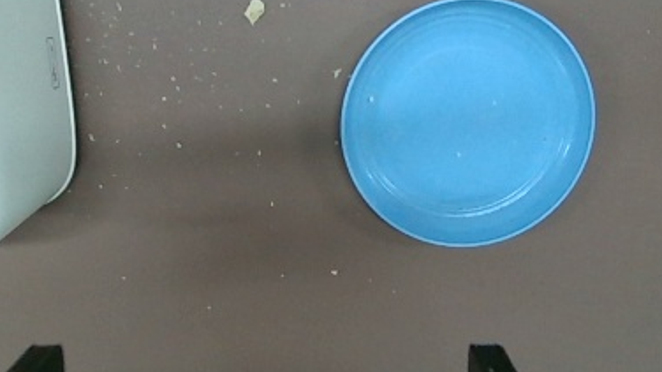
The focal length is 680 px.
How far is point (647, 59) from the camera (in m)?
0.55
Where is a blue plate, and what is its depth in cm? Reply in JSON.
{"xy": [469, 110], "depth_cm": 54.6}
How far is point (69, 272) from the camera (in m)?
0.57
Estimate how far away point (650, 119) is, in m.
0.56
